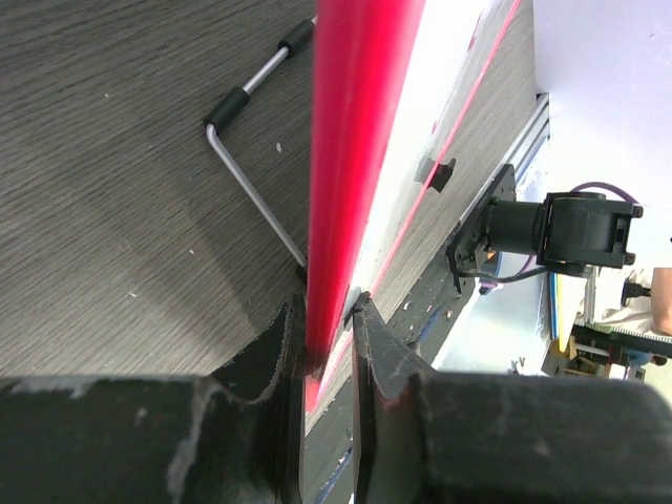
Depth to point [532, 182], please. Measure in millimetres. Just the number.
667
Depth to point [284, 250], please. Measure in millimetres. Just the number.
257
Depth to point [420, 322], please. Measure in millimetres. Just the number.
420
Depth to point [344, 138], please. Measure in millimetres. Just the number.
56
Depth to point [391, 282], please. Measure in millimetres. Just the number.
365
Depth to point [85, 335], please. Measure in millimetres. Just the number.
173
